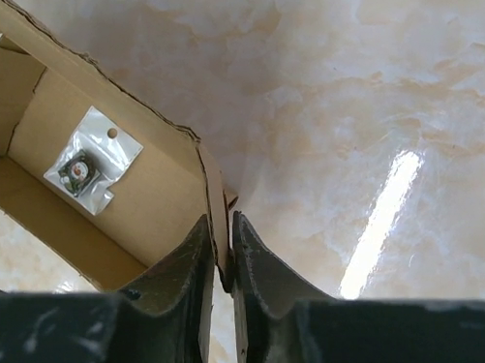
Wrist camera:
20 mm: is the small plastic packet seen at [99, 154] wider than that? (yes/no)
Yes
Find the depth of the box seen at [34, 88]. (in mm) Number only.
283
